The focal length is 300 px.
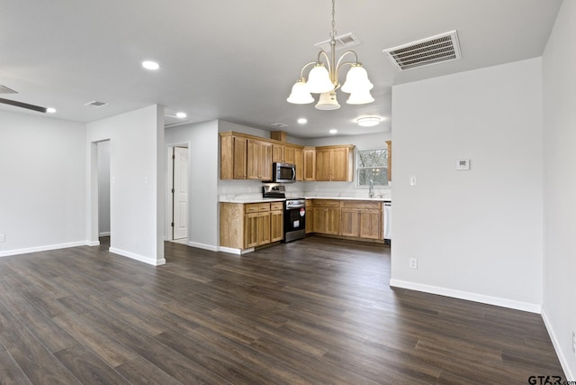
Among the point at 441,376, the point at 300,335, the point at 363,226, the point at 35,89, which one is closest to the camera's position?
the point at 441,376

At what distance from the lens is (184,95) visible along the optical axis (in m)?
4.17

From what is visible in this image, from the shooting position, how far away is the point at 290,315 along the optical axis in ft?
9.47

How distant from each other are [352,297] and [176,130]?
16.5 ft

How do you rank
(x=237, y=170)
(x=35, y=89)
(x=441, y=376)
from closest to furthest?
(x=441, y=376) → (x=35, y=89) → (x=237, y=170)

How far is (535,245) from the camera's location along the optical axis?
115 inches

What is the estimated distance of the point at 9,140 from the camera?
5234 mm

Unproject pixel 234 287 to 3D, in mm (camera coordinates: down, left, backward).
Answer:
(1145, 649, -3662)

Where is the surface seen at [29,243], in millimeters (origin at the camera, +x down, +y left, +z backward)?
(931, 4695, -5484)

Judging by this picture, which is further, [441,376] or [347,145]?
[347,145]

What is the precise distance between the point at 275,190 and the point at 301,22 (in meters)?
4.89

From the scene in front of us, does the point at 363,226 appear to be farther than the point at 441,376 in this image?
Yes

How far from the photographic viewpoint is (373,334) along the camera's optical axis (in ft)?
8.27

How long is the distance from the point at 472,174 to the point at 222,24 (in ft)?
9.31

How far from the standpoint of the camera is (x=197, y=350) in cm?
227

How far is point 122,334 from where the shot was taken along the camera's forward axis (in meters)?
2.52

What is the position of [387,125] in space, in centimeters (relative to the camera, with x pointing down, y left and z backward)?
(-141, -211, -640)

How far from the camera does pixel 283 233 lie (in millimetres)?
6480

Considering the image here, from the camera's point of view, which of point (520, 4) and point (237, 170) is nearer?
point (520, 4)

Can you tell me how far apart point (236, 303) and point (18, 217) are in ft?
15.8

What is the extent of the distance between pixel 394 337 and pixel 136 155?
4.70 m

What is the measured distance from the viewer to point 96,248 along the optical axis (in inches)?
234

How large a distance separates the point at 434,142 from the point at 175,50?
2867 millimetres
